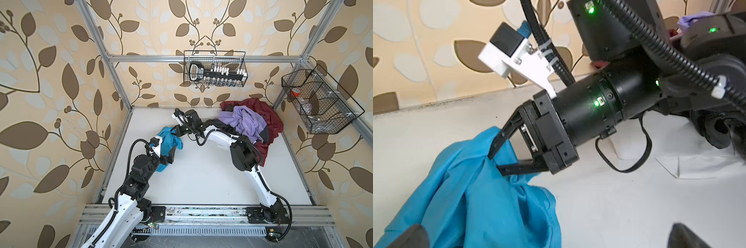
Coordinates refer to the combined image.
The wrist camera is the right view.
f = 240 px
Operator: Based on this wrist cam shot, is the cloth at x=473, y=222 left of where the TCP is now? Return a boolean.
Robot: true
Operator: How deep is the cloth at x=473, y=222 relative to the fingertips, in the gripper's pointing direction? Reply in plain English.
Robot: Approx. 8 cm.
